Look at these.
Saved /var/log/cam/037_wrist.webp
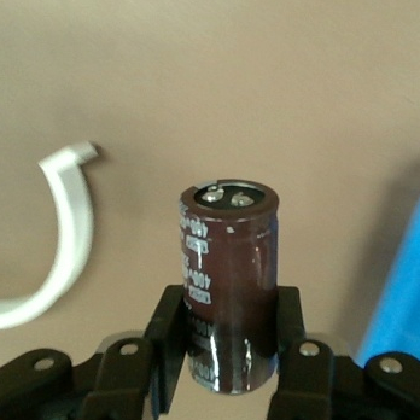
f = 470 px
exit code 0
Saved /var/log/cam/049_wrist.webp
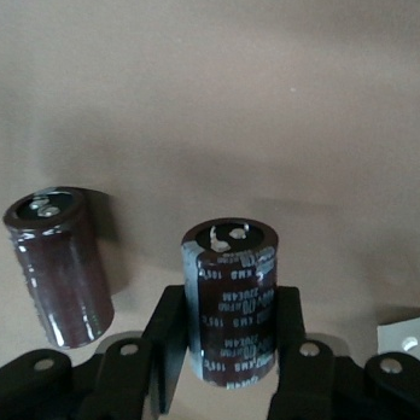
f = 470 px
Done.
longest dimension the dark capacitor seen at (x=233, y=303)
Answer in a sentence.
The true length of the dark capacitor seen at (x=233, y=303), not its pixel size, is 0.055 m.
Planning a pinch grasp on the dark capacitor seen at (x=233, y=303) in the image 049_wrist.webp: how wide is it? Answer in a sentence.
Edge to edge, the dark capacitor seen at (x=233, y=303) in the image 049_wrist.webp spans 0.028 m.
